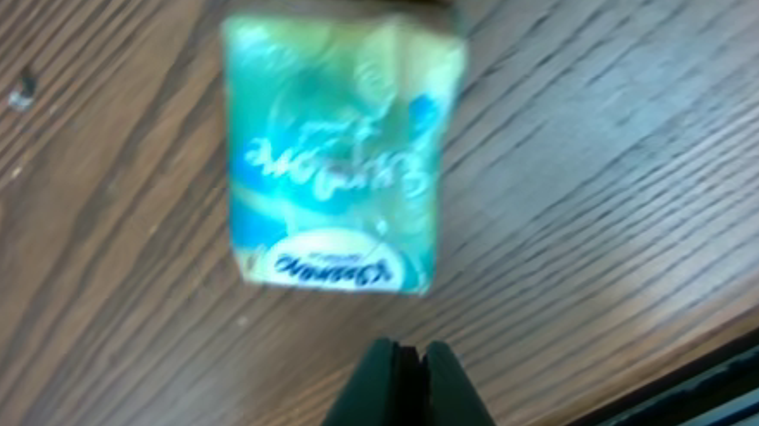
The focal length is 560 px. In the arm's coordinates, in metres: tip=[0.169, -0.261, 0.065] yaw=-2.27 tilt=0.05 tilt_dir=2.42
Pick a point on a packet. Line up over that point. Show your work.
Packet: at (345, 66)
Where the gripper would land: (407, 217)
Offset right in the picture ~ -0.014 m
Offset up in the picture ~ 0.038 m
Picture right, in the arm's axes = (cos(yaw), sin(yaw)) = (cos(-2.27), sin(-2.27)) = (-0.644, -0.765)
Picture up, in the arm's axes = (-sin(yaw), cos(yaw)) = (0.765, -0.644)
Move = offset right * picture right + offset up * picture up = -0.014 * (-0.644, -0.765) + 0.038 * (0.765, -0.644) = (0.038, -0.014) m
New position = tip + move = (0.169, -0.261) + (0.038, -0.014) = (0.207, -0.275) m
Distance to move = sqrt(0.038**2 + (-0.014)**2) = 0.040 m
Already lined up (within 0.02 m)? 0.040 >= 0.02, so no
